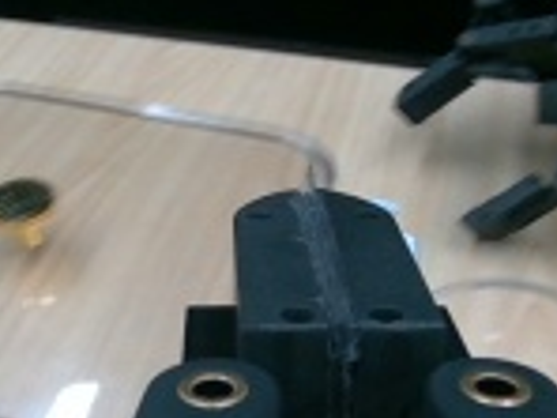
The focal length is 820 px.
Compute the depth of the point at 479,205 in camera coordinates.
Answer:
about 16.4 inches
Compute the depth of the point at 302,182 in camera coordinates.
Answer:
about 17.0 inches
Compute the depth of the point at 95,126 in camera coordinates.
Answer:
about 18.5 inches
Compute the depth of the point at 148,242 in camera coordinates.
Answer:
about 15.6 inches
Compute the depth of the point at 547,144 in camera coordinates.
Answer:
about 17.8 inches
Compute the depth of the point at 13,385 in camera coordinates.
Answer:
about 13.0 inches
